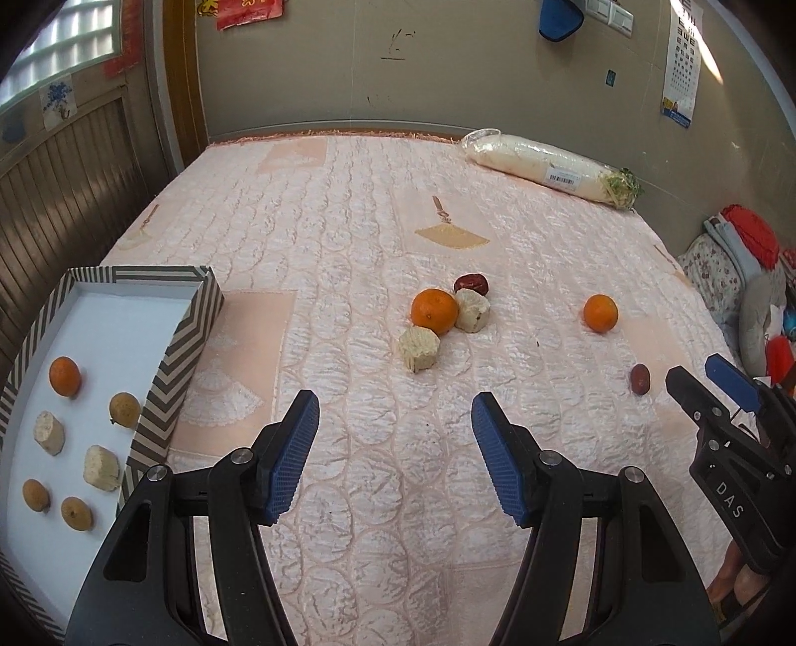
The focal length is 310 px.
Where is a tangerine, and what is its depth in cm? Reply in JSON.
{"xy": [435, 310], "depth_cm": 20.4}
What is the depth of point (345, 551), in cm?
12.6
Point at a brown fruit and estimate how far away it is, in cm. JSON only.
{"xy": [471, 281], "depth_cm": 23.5}
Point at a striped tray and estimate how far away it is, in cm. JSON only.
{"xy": [178, 364], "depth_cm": 15.8}
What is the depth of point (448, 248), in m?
0.286
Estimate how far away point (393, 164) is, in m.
0.406
